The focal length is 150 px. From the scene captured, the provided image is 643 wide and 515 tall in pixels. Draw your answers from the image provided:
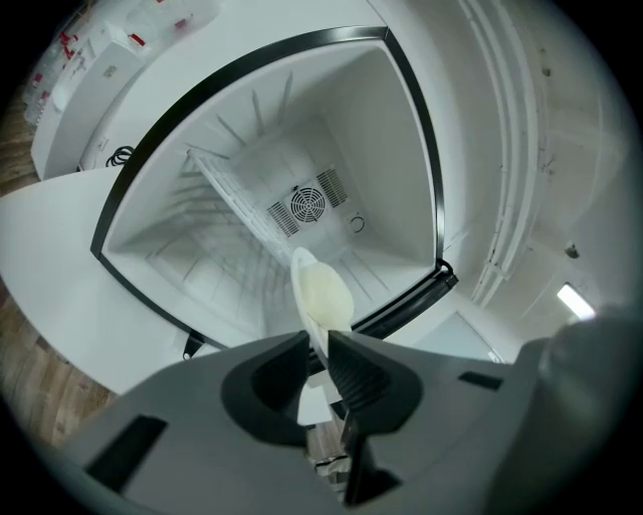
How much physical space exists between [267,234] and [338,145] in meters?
0.256

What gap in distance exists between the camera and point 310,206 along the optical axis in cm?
33.7

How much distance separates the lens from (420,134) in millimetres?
132

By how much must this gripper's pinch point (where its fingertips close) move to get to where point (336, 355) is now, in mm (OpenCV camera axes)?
(3, 16, -15)

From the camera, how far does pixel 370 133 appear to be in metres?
0.195

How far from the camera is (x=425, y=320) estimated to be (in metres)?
2.086

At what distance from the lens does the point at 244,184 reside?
0.278 metres

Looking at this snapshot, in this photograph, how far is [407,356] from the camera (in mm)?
60

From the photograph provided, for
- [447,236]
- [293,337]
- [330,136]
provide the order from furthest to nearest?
[447,236] → [330,136] → [293,337]

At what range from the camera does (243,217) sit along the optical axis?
166mm

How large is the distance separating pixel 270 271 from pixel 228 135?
0.324 meters

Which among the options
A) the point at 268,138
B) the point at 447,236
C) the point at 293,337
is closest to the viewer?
the point at 293,337

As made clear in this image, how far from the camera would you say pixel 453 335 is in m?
1.738

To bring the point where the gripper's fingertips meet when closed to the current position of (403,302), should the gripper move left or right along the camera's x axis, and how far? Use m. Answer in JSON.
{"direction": "right", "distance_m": 0.155}

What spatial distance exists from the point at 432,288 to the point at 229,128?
1.357 ft

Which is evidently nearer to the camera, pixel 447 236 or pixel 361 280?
pixel 361 280

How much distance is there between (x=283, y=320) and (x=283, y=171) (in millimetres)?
351

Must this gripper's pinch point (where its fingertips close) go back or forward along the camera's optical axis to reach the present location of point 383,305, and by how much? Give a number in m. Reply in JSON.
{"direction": "forward", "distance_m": 0.167}

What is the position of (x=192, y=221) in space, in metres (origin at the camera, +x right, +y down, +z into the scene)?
(-0.286, -0.078, 0.276)

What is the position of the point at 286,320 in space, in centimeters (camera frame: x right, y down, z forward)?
(-8.4, 15.9, 35.9)

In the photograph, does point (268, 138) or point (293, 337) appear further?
point (268, 138)

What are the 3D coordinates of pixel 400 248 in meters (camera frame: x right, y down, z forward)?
(0.190, -0.019, 0.337)

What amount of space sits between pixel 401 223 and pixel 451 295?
2.881m

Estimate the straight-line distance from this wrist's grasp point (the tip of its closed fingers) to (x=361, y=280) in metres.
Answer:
0.246

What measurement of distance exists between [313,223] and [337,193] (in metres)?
0.094

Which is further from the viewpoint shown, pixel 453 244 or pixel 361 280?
pixel 453 244

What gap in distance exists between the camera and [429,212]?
20.2cm
